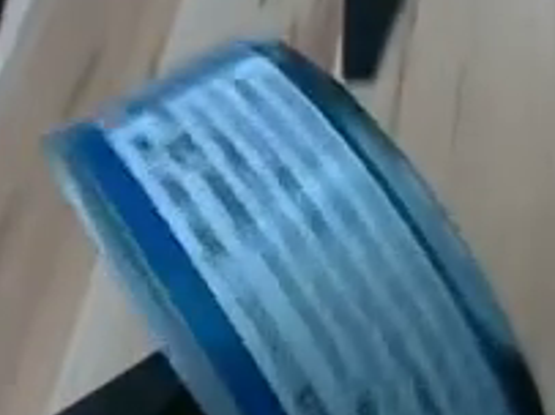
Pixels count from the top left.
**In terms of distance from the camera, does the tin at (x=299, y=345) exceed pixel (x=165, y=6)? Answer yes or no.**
no

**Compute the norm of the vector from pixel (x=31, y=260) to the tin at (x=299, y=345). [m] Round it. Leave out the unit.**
0.13

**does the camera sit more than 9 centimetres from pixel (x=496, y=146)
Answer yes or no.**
yes

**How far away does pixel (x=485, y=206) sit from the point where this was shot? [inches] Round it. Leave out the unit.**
7

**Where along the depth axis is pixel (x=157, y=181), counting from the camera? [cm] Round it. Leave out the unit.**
10

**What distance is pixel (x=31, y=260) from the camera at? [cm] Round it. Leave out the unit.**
20

